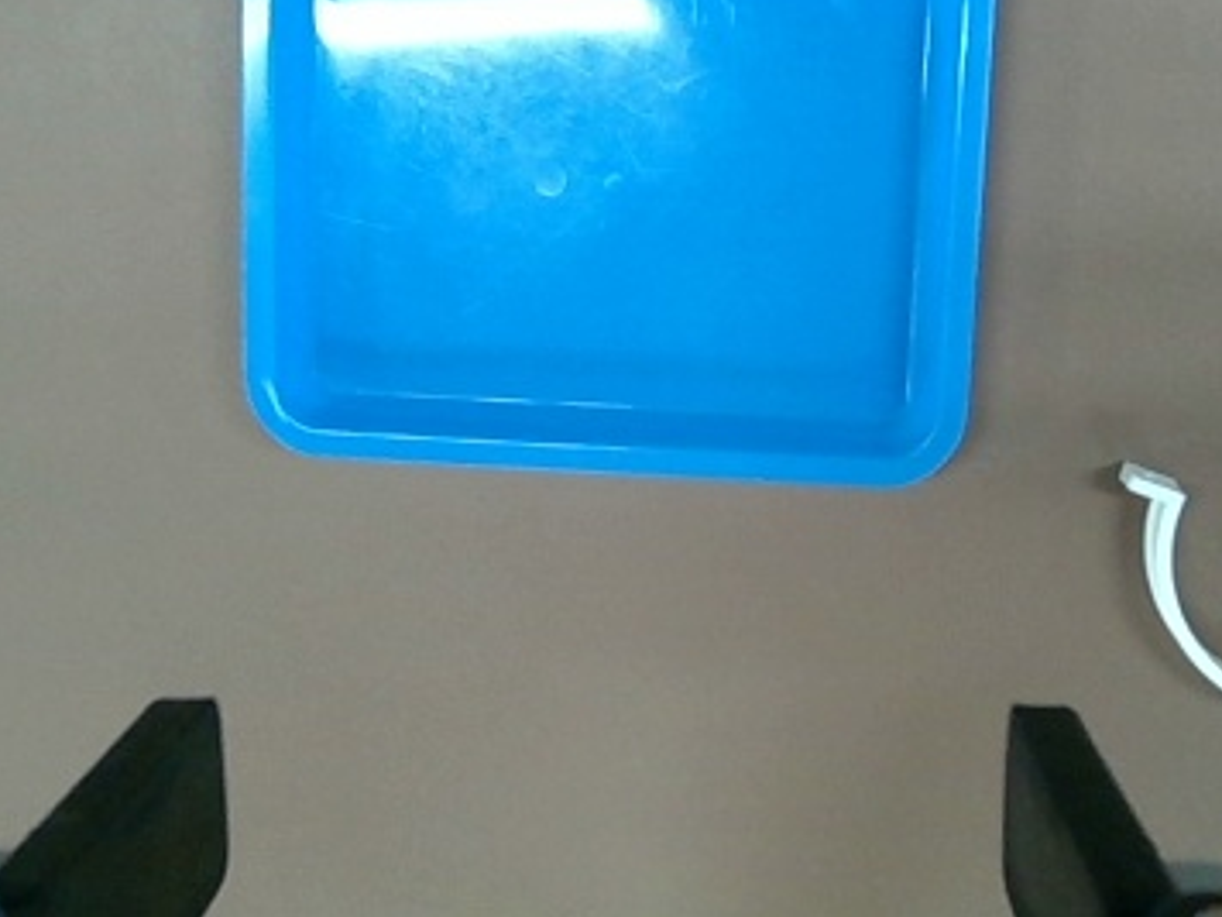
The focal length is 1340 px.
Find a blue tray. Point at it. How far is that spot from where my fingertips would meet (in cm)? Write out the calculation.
Where the fingertips would meet: pixel (614, 782), depth ≈ 16.4 cm
Blue tray: pixel (962, 197), depth ≈ 59.0 cm
Forward = object depth − fingertip depth = 59.0 − 16.4 = 42.6 cm
Right of the fingertips ≈ 12.8 cm
Down from the fingertips ≈ -9.8 cm
Total distance = √(forward² + right² + down²) = √(42.6² + 12.8² + (-9.8)²) = 45.5 cm
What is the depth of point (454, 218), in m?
0.627
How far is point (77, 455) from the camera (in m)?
0.653
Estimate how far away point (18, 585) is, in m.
0.664
